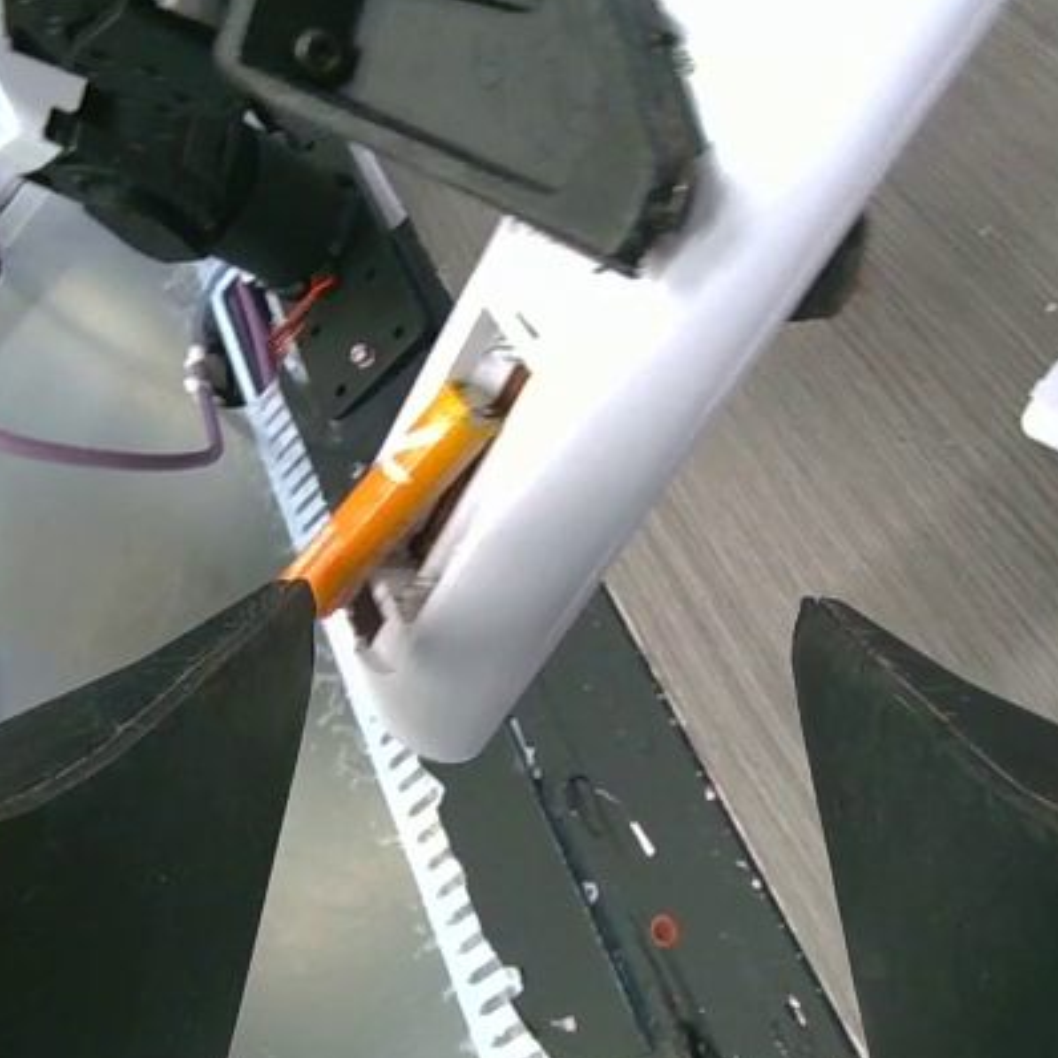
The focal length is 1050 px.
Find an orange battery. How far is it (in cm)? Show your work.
Position in the image: (450, 434)
Edge pixels: (364, 476), (415, 522)
Apparent size = sqrt((415 - 364)^2 + (522 - 476)^2) = 69 px
True size: about 1.0 cm
Distance from the camera = focal length * true size / apparent size = 1050 * 1.0 / 69 = 15.2 cm
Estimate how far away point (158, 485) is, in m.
0.554
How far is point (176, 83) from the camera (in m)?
0.281
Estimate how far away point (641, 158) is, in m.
0.107
